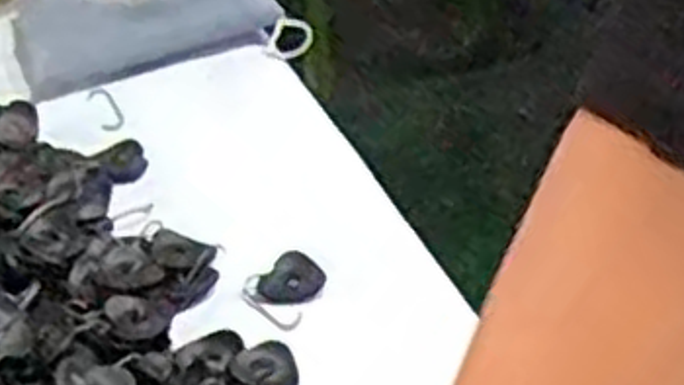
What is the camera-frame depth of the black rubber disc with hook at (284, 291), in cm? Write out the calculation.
Opposite edges: (309, 254), (260, 317)
Physical size parallel to the image plane: about 4.2 cm
Apparent size = sqrt((309 - 260)^2 + (317 - 254)^2) = 80 px
Focal length: about 1230 px
Depth = focal length * physical size / apparent size = 1230 * 4.2 / 80 = 64.6 cm
